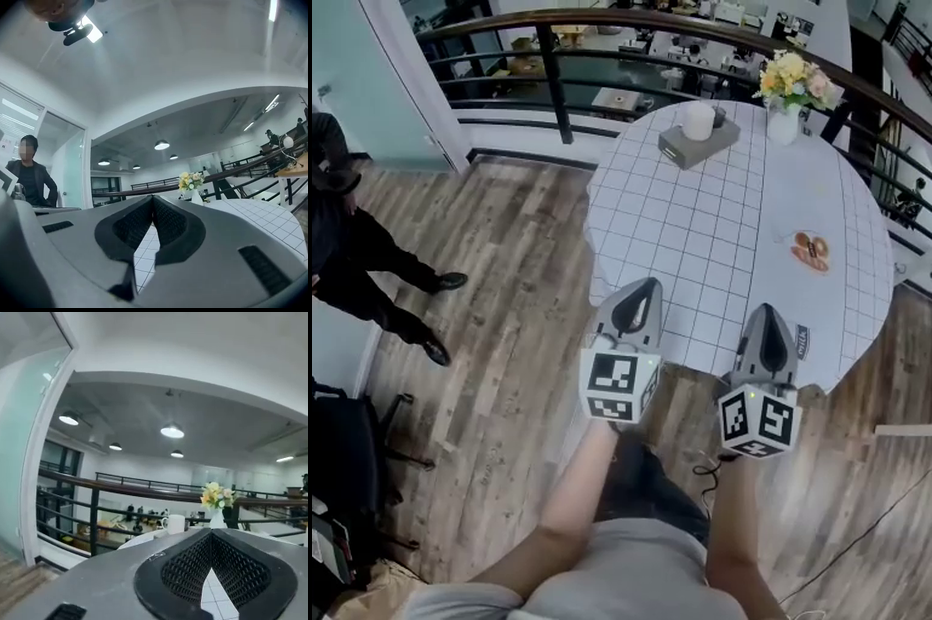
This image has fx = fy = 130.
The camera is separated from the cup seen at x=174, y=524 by 0.626m.
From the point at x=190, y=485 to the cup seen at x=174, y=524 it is 5.603m.
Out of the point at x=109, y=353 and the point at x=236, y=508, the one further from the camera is the point at x=109, y=353.
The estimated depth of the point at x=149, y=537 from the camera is 0.738m.
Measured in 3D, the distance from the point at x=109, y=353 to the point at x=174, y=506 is 5.891m.
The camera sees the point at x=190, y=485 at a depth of 5.989m.
